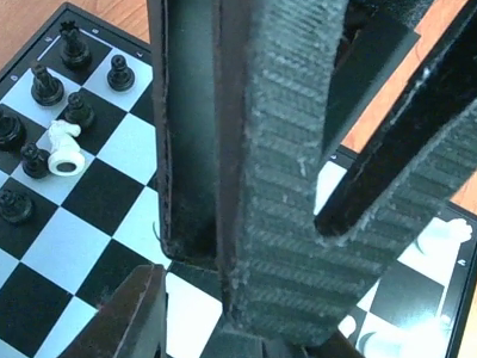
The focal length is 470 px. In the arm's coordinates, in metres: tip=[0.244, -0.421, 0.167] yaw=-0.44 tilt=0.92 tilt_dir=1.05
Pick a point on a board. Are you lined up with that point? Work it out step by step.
Board: at (29, 283)
Spot straight below the gripper: (212, 295)
Gap right in the image ≈ -0.072 m
Gap up in the image ≈ 0.022 m
Image right, in the arm's axes = (cos(yaw), sin(yaw)) = (cos(-0.44), sin(-0.44)) = (0.905, -0.426)
Image up, in the arm's axes = (-sin(yaw), cos(yaw)) = (0.426, 0.905)
Move = gap right * image right + gap up * image up = -0.072 * (0.905, -0.426) + 0.022 * (0.426, 0.905) = (-0.056, 0.051) m
Goal = tip + move = (0.244, -0.421) + (-0.056, 0.051) = (0.188, -0.370) m
Distance to move = sqrt((-0.056)^2 + 0.051^2) = 0.076 m
Lined up (within 0.02 m)? 0.076 >= 0.02, so no
